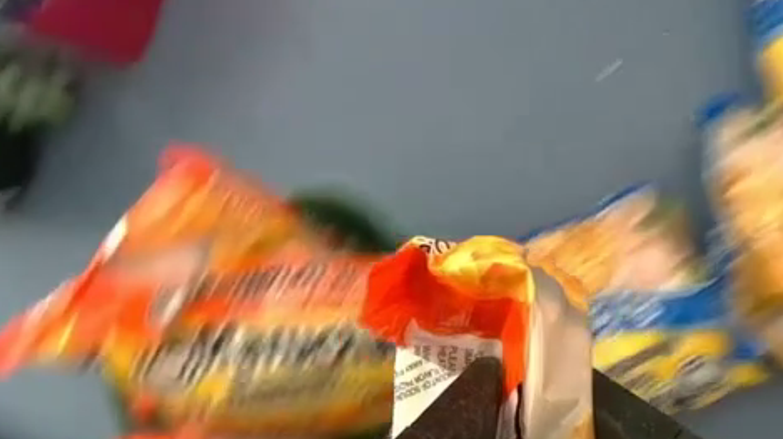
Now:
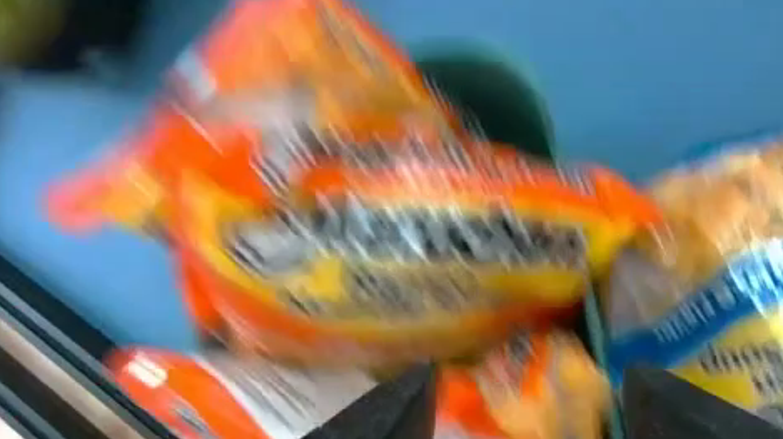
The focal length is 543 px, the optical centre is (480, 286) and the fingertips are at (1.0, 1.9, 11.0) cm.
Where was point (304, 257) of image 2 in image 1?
[200, 375]
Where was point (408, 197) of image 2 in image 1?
[275, 319]
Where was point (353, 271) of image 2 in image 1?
[239, 381]
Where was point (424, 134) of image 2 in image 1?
[302, 257]
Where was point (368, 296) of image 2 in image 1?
[252, 399]
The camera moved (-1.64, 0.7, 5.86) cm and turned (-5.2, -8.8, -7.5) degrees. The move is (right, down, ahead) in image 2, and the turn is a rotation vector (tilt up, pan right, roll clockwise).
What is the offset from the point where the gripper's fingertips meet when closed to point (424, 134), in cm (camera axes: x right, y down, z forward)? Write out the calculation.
In image 1: (302, 257)
Lens distortion: small
With the camera's turn undone = (302, 257) rotated by (5.2, 8.8, 7.5) degrees = (397, 192)
Shift in y = 192 - 134 = 58 px
Pixels from centre = 192 - 286 = -94 px
Depth = (focal length · move down - pixels from centre · move ahead) / shift = (543 · 0.7 - (-94) · 5.86) / 58 = (380.1 - (-550.84)) / 58 = 930.94 / 58 = 16.1 cm
Right of the camera = (x - centre x) · depth / focal length = (424 - 480) · 16.1 / 543 = -1.7 cm
Down from the camera = (y - centre y) · depth / focal length = (134 - 286) · 16.1 / 543 = -4.5 cm
From the fingertips = (right, down, depth) - fingertips = (-1.7, -4.5, 16.1) - (1.0, 1.9, 11.0) = (-2.7, -6.4, 5.1) cm
If I closed now, would that point be between the fingertips? no
